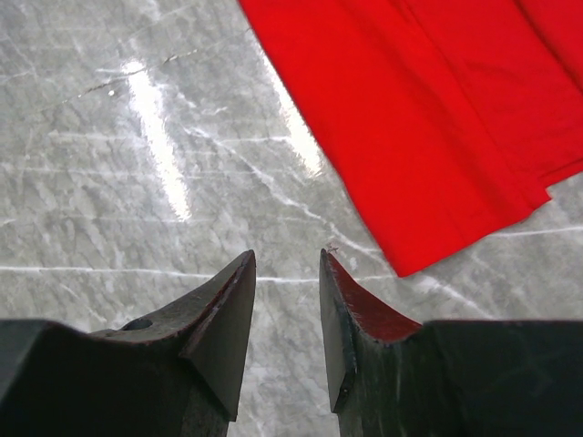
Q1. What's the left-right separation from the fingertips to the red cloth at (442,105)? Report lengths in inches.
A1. From here, 4.3 inches to the right.

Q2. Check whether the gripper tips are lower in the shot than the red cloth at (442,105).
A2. Yes.

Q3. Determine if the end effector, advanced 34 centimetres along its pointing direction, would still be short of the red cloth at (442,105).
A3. no

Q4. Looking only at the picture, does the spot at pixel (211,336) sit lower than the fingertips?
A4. Yes.

